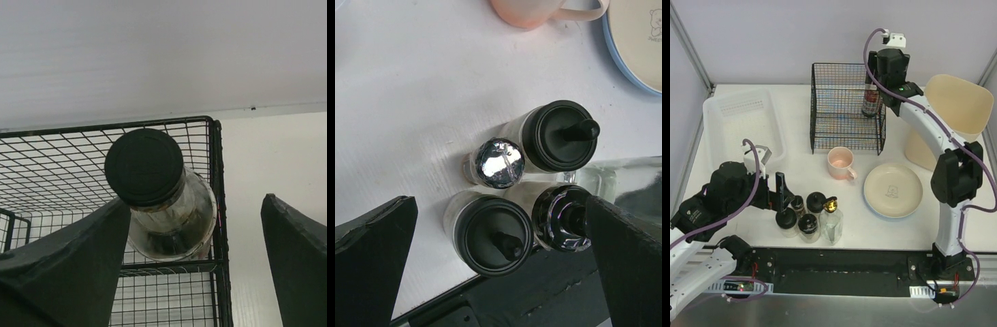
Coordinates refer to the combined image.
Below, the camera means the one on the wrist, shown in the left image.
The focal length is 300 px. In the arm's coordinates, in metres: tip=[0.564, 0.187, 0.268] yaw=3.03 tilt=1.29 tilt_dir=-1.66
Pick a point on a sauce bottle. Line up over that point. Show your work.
Sauce bottle: at (144, 166)
Spot straight below the gripper: (199, 214)
Error right in the image ≈ -0.019 m
Error up in the image ≈ 0.005 m
Image right, in the arm's axes = (cos(yaw), sin(yaw)) = (cos(3.03), sin(3.03)) = (-0.994, 0.111)
Image up, in the arm's axes = (-sin(yaw), cos(yaw)) = (-0.111, -0.994)
Move = error right × image right + error up × image up = -0.019 × (-0.994, 0.111) + 0.005 × (-0.111, -0.994) = (0.018, -0.007) m
New position = tip + move = (0.564, 0.187) + (0.018, -0.007) = (0.582, 0.180) m
Distance to move = √(0.018² + (-0.007)²) = 0.019 m
Already lined up (within 0.02 m)? 0.019 < 0.02, so yes
